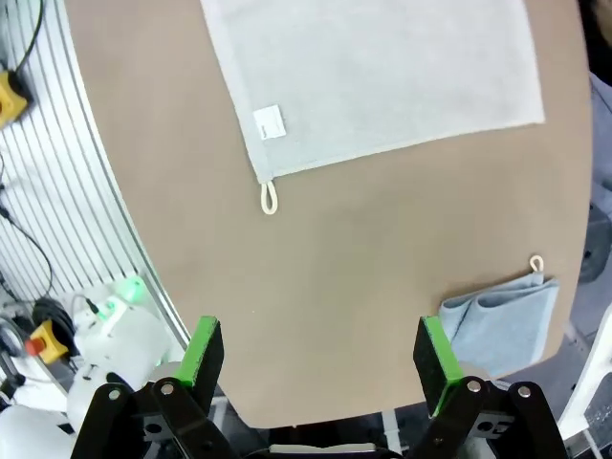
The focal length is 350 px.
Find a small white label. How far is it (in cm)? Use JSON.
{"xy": [269, 120], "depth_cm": 33.6}
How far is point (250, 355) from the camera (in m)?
0.476
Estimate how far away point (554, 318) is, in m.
0.467
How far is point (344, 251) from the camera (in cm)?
40.2
